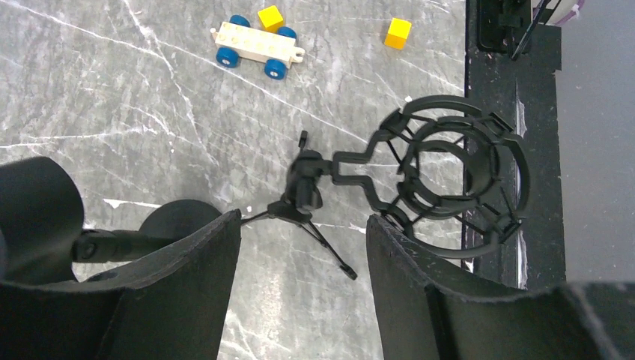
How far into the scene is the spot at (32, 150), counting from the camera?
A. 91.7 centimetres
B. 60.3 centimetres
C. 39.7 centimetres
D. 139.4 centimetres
C
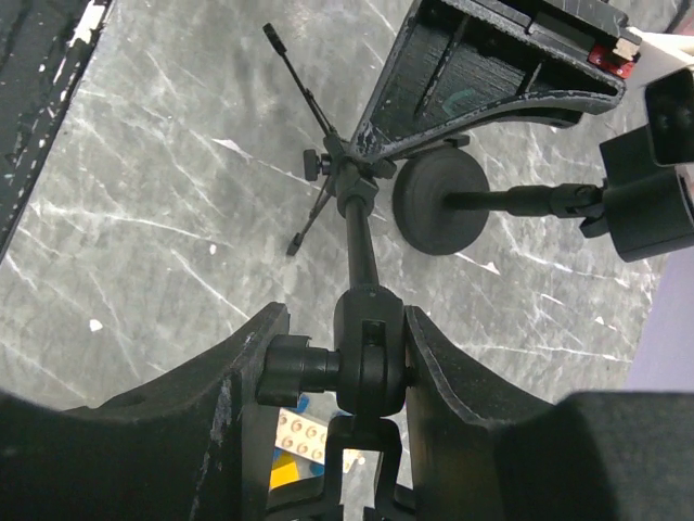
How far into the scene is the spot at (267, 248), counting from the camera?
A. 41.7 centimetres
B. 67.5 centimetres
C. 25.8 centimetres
A
